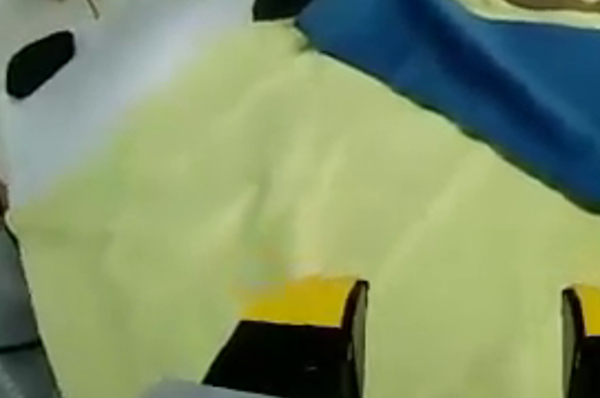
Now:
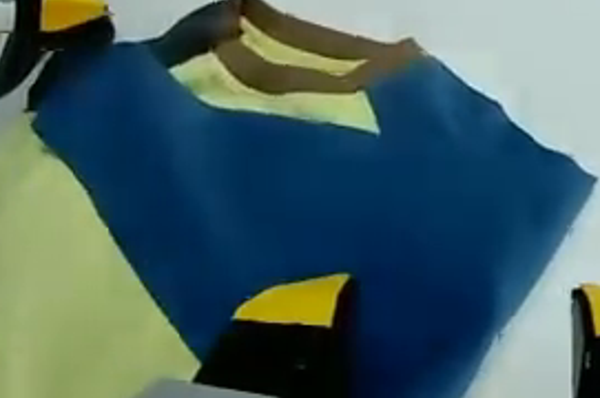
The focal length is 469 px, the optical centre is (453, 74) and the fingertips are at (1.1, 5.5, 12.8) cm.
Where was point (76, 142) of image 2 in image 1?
[355, 40]
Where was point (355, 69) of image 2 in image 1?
out of view
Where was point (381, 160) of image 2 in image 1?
out of view
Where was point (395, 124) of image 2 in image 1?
out of view
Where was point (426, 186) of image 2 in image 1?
out of view
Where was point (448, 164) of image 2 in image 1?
out of view
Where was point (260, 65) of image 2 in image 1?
out of view
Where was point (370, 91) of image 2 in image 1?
out of view
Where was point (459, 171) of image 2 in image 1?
out of view
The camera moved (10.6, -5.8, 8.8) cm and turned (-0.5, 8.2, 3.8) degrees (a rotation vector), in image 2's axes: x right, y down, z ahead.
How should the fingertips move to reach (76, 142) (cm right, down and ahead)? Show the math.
In image 1: (355, 40)
Lens distortion: too large to triangulate
Depth ≈ 20.5 cm
Right of the camera ≈ -22.0 cm
Down from the camera ≈ 3.9 cm
Offset = (right, down, depth) − fingertips = (-22.0, 3.9, 20.5) − (1.1, 5.5, 12.8) = (-23.1, -1.6, 7.7) cm
Between the fingers? no
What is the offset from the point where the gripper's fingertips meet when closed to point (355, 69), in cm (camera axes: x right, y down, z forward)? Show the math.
In image 1: out of view, so can't triangulate
Depth ≈ 24.2 cm
Right of the camera = (x − centre x) × depth / focal length = (355 − 453) × 24.2 / 469 = -5.1 cm
Down from the camera = (y − centre y) × depth / focal length = (69 − 74) × 24.2 / 469 = -0.3 cm
Offset = (right, down, depth) − fingertips = (-5.1, -0.3, 24.2) − (1.1, 5.5, 12.8) = (-6.2, -5.8, 11.4) cm
Between the fingers? no
